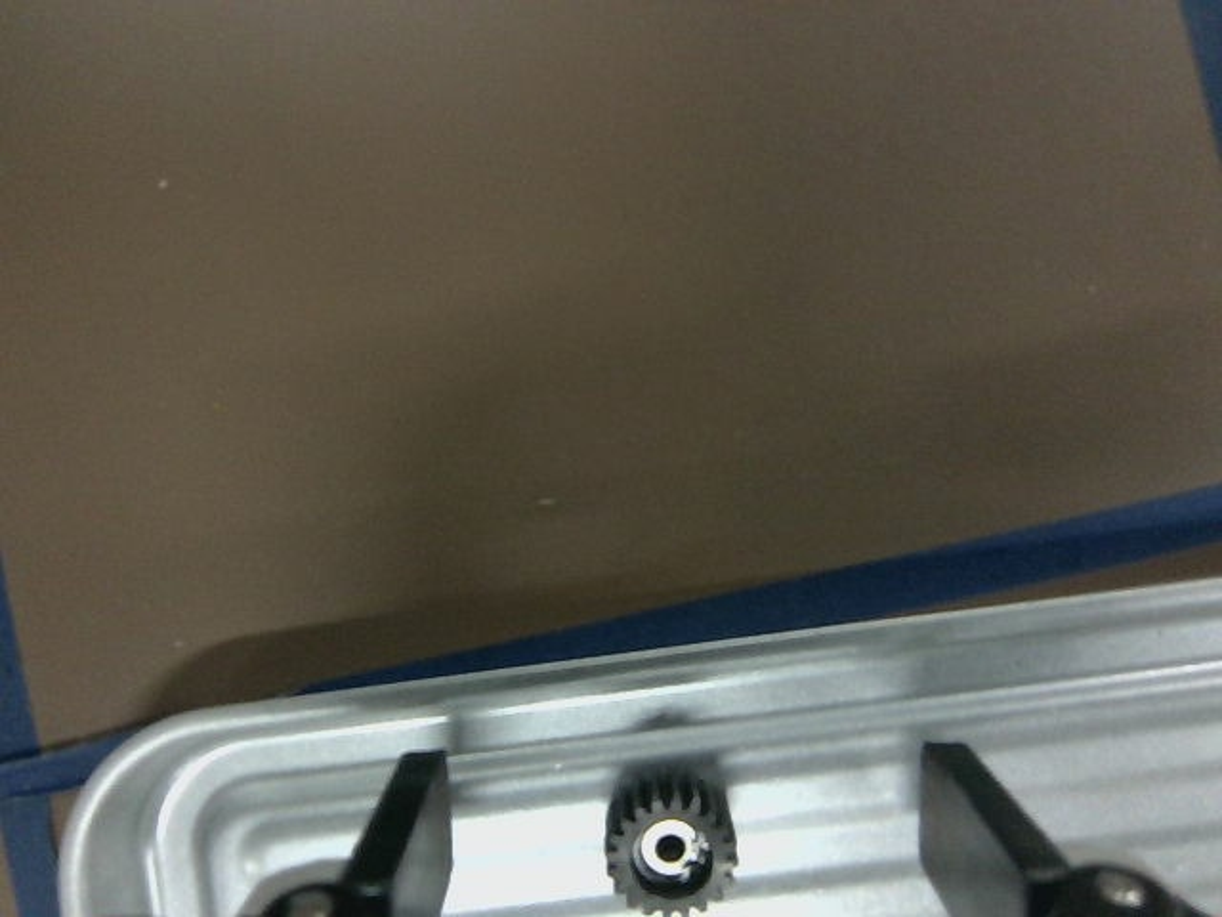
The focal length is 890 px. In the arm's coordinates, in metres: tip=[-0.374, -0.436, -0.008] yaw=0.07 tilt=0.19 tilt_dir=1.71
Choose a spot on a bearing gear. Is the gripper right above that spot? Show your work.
Bearing gear: pixel (673, 849)
Going straight down, the gripper lands at: (680, 778)
Gap right in the image: about -0.002 m
Gap up in the image: about -0.011 m
Image right, in the arm's axes = (cos(yaw), sin(yaw)) = (cos(0.07), sin(0.07)) = (0.998, 0.070)
Image up, in the arm's axes = (-sin(yaw), cos(yaw)) = (-0.070, 0.998)
Move = gap right * image right + gap up * image up = -0.002 * (0.998, 0.070) + (-0.011) * (-0.070, 0.998) = (-0.001, -0.011) m
Goal = tip + move = (-0.374, -0.436) + (-0.001, -0.011) = (-0.375, -0.447) m
Distance to move = sqrt((-0.001)^2 + (-0.011)^2) = 0.011 m
Lined up (within 0.02 m)? 0.011 < 0.02, so yes
